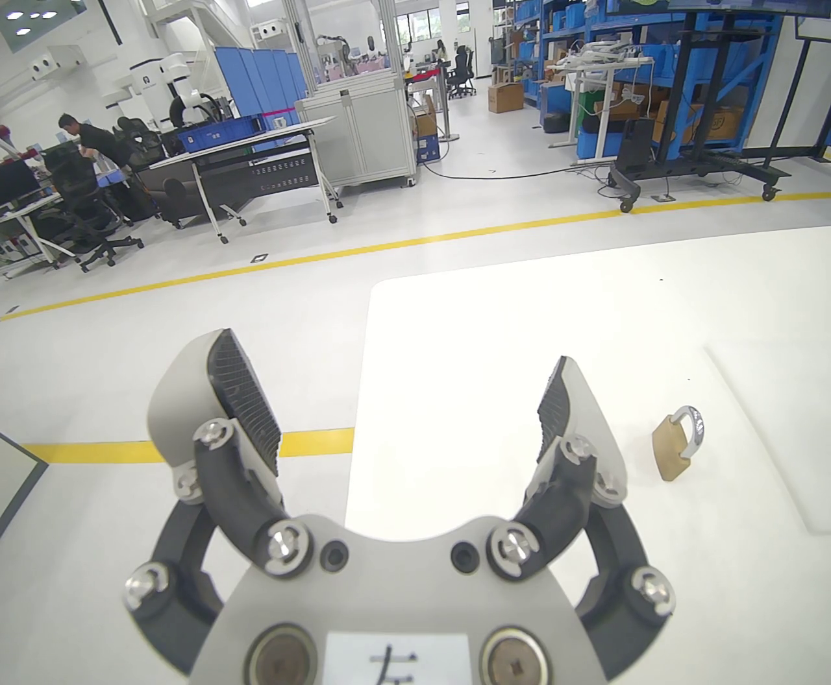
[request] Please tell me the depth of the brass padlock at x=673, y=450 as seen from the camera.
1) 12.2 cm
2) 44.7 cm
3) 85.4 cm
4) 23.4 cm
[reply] 4
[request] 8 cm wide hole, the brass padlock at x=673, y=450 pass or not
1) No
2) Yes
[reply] 2
